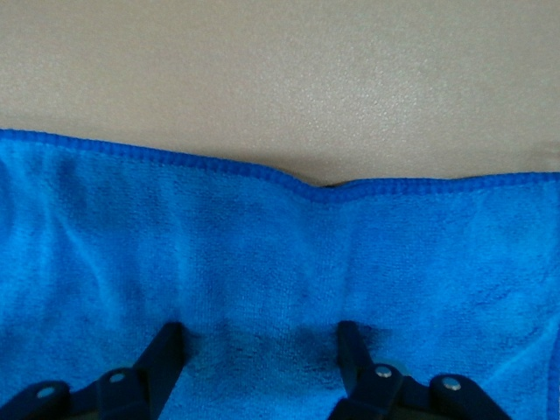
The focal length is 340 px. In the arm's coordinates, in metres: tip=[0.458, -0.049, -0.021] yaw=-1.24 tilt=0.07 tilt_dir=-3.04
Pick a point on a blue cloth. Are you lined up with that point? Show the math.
Blue cloth: pixel (281, 263)
Where the gripper would land: (259, 334)
Error right in the picture ≈ 0.011 m
Error up in the picture ≈ 0.043 m
Picture right, in the arm's axes = (cos(yaw), sin(yaw)) = (cos(-1.24), sin(-1.24)) = (0.325, -0.946)
Picture up, in the arm's axes = (-sin(yaw), cos(yaw)) = (0.946, 0.325)
Move = error right × picture right + error up × picture up = 0.011 × (0.325, -0.946) + 0.043 × (0.946, 0.325) = (0.044, 0.004) m
New position = tip + move = (0.458, -0.049) + (0.044, 0.004) = (0.502, -0.045) m
Distance to move = √(0.044² + 0.004²) = 0.044 m
Lined up (within 0.02 m)? 0.044 ≥ 0.02, so no
